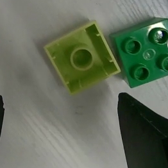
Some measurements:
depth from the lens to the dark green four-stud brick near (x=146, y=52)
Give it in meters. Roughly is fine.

It's roughly 0.14 m from the lens.

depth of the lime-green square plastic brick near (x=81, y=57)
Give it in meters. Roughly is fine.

It's roughly 0.14 m from the lens.

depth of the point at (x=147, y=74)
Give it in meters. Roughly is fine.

It's roughly 0.14 m from the lens.

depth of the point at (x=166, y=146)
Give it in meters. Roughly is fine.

It's roughly 0.08 m from the lens.

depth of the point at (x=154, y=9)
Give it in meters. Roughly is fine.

It's roughly 0.15 m from the lens.

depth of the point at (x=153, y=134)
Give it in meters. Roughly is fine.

It's roughly 0.09 m from the lens.

